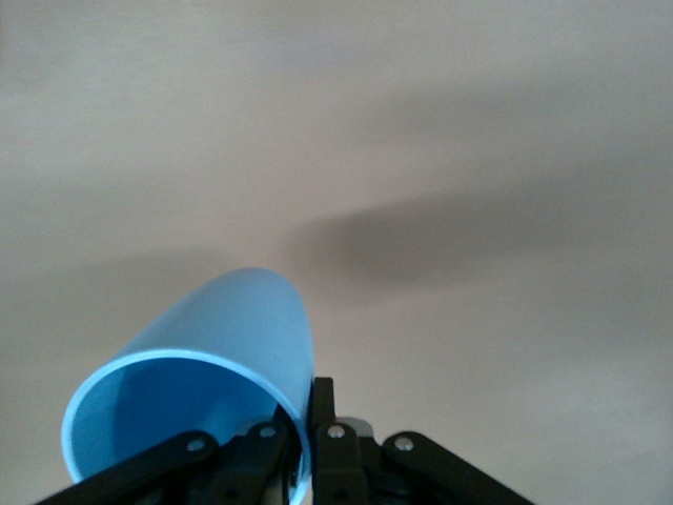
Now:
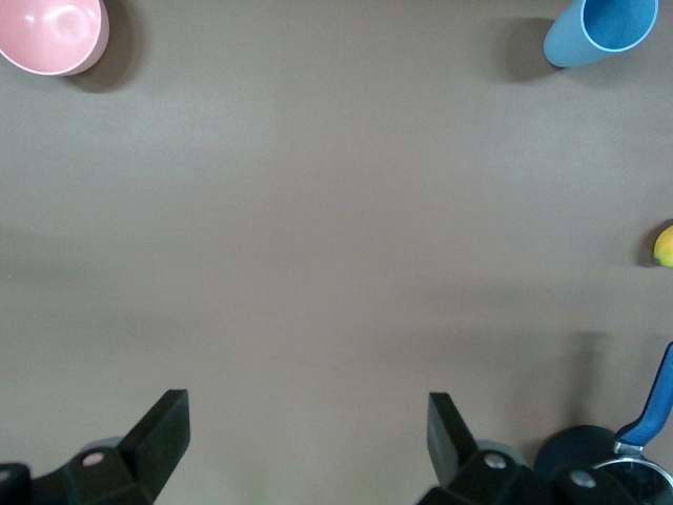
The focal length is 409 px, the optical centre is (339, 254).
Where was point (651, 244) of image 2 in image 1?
out of view
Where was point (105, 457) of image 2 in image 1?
on the gripper
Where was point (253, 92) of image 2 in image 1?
[227, 31]
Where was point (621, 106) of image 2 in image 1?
out of view
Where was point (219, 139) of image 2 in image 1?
[192, 139]
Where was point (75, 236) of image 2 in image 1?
[24, 345]
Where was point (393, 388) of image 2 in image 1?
[537, 418]
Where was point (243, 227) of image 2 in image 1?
[277, 271]
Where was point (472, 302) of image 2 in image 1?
[652, 289]
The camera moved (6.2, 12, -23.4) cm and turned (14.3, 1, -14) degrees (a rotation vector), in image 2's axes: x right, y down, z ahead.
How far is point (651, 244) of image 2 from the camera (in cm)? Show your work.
Same point in image 1: out of view, so can't triangulate
Depth ≈ 56.2 cm
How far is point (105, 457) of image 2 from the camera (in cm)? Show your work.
Same point in image 1: it moves with the camera, so can't triangulate
Depth ≈ 10.6 cm
